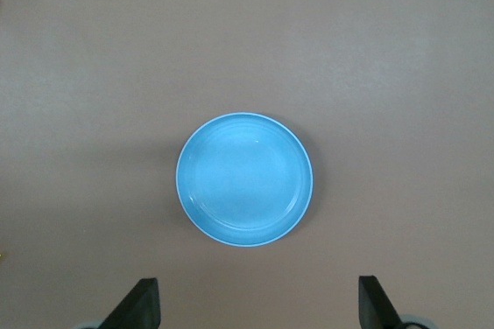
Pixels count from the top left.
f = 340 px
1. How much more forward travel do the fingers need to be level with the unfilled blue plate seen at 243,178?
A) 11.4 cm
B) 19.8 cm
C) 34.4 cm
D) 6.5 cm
C)
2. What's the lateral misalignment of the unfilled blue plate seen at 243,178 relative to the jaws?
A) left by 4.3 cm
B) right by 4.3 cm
A)
